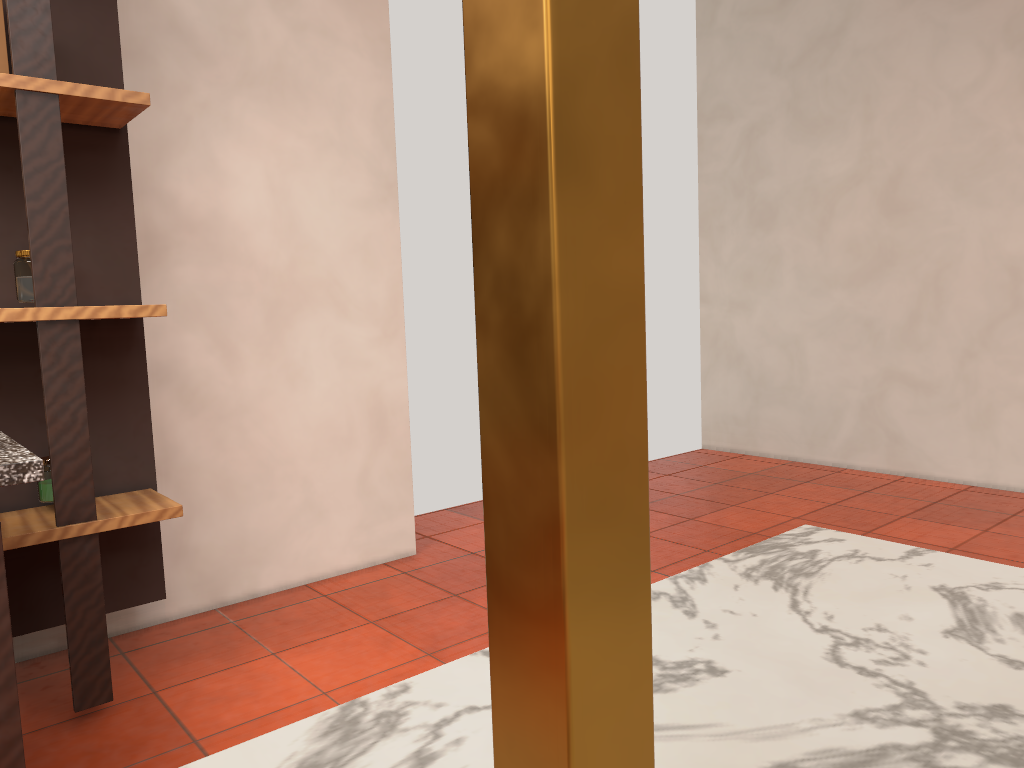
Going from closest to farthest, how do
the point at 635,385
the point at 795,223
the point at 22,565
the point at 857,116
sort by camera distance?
1. the point at 635,385
2. the point at 22,565
3. the point at 857,116
4. the point at 795,223

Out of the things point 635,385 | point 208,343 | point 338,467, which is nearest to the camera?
point 635,385

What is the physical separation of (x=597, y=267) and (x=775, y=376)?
5577mm

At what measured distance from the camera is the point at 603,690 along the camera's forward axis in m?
0.246

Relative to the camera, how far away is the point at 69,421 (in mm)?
2154

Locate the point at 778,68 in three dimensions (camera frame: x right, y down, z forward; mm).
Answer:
(1796, -2126, 5276)

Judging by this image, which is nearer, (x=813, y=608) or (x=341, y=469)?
(x=813, y=608)

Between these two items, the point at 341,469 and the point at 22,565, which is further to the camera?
the point at 341,469

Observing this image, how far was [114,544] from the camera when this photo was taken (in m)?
2.540

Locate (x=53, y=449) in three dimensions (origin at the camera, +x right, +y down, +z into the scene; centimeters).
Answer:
(-124.9, 17.8, 213.3)

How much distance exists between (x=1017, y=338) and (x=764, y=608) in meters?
4.447

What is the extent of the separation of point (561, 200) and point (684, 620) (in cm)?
57.2

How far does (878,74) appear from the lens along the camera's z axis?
188.14 inches

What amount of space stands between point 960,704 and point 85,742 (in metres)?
2.299

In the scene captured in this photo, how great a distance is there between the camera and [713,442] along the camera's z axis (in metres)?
5.959

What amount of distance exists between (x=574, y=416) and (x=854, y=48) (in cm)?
551.7

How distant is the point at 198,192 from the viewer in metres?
2.962

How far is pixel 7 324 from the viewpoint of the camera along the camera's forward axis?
91.38 inches

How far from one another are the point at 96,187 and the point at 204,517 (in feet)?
4.200

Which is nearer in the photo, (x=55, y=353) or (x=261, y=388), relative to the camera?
(x=55, y=353)

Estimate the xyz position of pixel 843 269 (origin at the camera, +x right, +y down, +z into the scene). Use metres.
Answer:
(2.141, -0.740, 5.058)

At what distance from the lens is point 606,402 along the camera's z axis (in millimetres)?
240

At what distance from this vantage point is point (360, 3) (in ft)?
10.999
